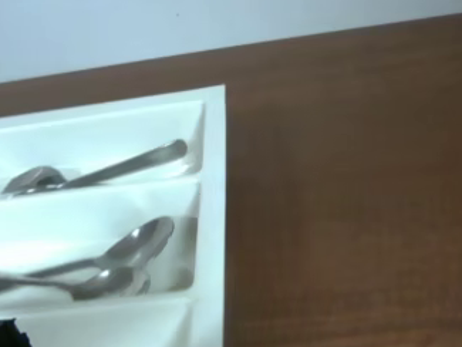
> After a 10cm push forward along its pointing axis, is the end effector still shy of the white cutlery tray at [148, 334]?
yes
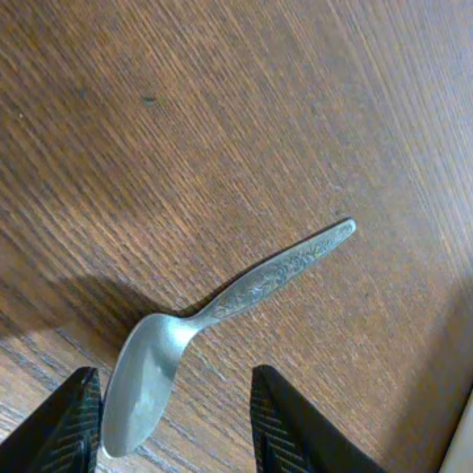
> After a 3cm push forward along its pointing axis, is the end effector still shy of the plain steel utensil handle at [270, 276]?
yes
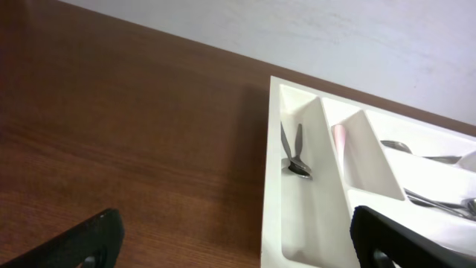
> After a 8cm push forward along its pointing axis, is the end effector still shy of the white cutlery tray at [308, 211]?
yes
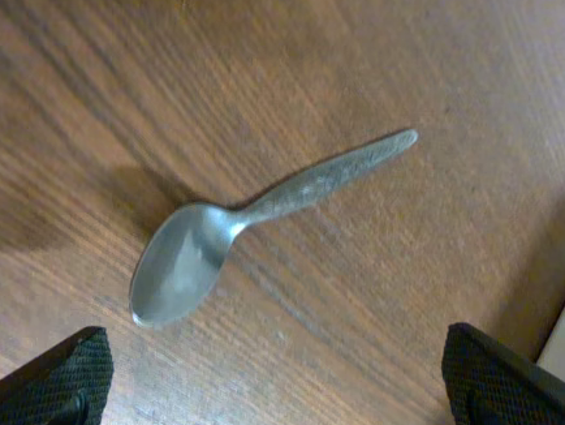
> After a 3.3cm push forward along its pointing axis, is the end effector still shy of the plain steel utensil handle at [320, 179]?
yes
